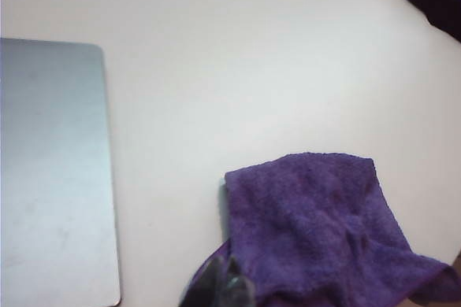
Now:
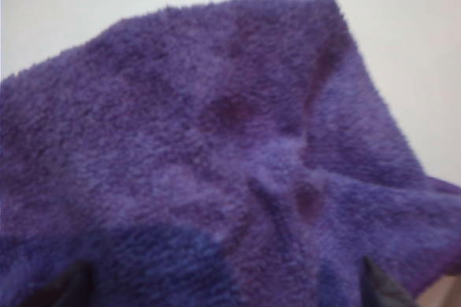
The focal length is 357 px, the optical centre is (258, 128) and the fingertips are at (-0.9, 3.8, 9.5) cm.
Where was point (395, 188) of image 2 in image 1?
[399, 250]
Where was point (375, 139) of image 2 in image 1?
[388, 227]
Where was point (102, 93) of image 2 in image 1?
[289, 179]
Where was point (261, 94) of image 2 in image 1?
[344, 194]
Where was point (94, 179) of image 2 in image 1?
[289, 210]
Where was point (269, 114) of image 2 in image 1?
[346, 204]
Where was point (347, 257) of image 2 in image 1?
[377, 276]
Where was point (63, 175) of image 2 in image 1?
[268, 211]
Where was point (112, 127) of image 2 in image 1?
[294, 192]
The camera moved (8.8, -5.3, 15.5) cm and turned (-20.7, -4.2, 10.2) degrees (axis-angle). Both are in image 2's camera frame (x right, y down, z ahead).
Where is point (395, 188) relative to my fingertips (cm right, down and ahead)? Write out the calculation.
In image 1: (399, 250)
Lens distortion: small
Without the rotation = (399, 250) rotated by (20.7, 4.2, -10.2) degrees = (431, 90)
Disparity in y = 90 - 188 = -98 px
Pixels from centre = 90 - 128 = -38 px
Depth = (focal length · move down - pixels from centre · move ahead) / disparity = (357 · (-5.3) - (-38) · 15.5) / (-98) = (-1892.1 - (-589)) / (-98) = -1303.1 / (-98) = 13.3 cm
Right of the camera = (x - centre x) · depth / focal length = (395 - 258) · 13.3 / 357 = 5.1 cm
Down from the camera = (y - centre y) · depth / focal length = (188 - 128) · 13.3 / 357 = 2.2 cm
From the fingertips = (right, down, depth) - fingertips = (5.1, 2.2, 13.3) - (-0.9, 3.8, 9.5) = (6.0, -1.6, 3.8) cm
If I closed now, would that point be between the fingertips? no
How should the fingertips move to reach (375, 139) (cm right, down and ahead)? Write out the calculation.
In image 1: (388, 227)
Lens distortion: small
Without the rotation = (388, 227) rotated by (20.7, 4.2, -10.2) degrees = (420, 70)
Disparity in y = 70 - 139 = -69 px
Pixels from centre = 70 - 128 = -58 px
Depth = (focal length · move down - pixels from centre · move ahead) / disparity = (357 · (-5.3) - (-58) · 15.5) / (-69) = (-1892.1 - (-899)) / (-69) = -993.1 / (-69) = 14.4 cm
Right of the camera = (x - centre x) · depth / focal length = (375 - 258) · 14.4 / 357 = 4.7 cm
Down from the camera = (y - centre y) · depth / focal length = (139 - 128) · 14.4 / 357 = 0.4 cm
From the fingertips = (right, down, depth) - fingertips = (4.7, 0.4, 14.4) - (-0.9, 3.8, 9.5) = (5.6, -3.4, 4.9) cm
If I closed now, would that point be between the fingertips? no
